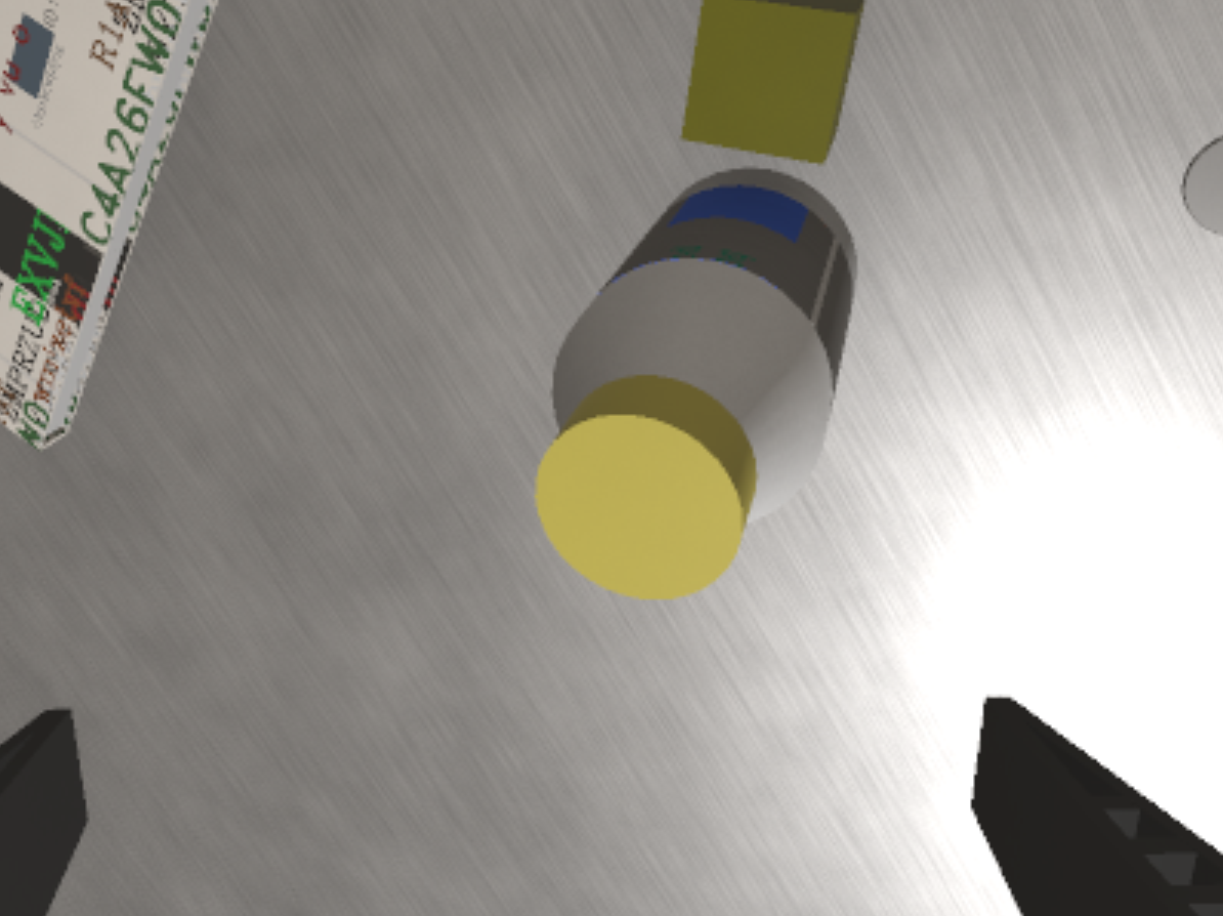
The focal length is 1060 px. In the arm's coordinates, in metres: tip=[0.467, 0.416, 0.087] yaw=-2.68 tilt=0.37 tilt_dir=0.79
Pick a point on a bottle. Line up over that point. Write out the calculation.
Bottle: pixel (699, 385)
Going straight down, the gripper lands at: (648, 502)
Error right in the picture ≈ 0.004 m
Error up in the picture ≈ 0.012 m
Picture right, in the arm's axes = (cos(yaw), sin(yaw)) = (cos(-2.68), sin(-2.68)) = (-0.895, -0.445)
Picture up, in the arm's axes = (-sin(yaw), cos(yaw)) = (0.445, -0.895)
Move = error right × picture right + error up × picture up = 0.004 × (-0.895, -0.445) + 0.012 × (0.445, -0.895) = (0.002, -0.013) m
Target = tip + move = (0.467, 0.416) + (0.002, -0.013) = (0.469, 0.403) m
Length of the move = √(0.002² + (-0.013)²) = 0.013 m
Lined up before moving (within 0.02 m)? 0.013 < 0.02, so yes
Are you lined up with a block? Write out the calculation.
Block: pixel (772, 69)
Going straight down, the gripper lands at: (648, 502)
Error right in the picture ≈ 0.003 m
Error up in the picture ≈ 0.047 m
Picture right, in the arm's axes = (cos(yaw), sin(yaw)) = (cos(-2.68), sin(-2.68)) = (-0.895, -0.445)
Picture up, in the arm's axes = (-sin(yaw), cos(yaw)) = (0.445, -0.895)
Move = error right × picture right + error up × picture up = 0.003 × (-0.895, -0.445) + 0.047 × (0.445, -0.895) = (0.018, -0.043) m
Target = tip + move = (0.467, 0.416) + (0.018, -0.043) = (0.485, 0.373) m
Length of the move = √(0.018² + (-0.043)²) = 0.047 m
Lined up (within 0.02 m)? 0.047 ≥ 0.02, so no
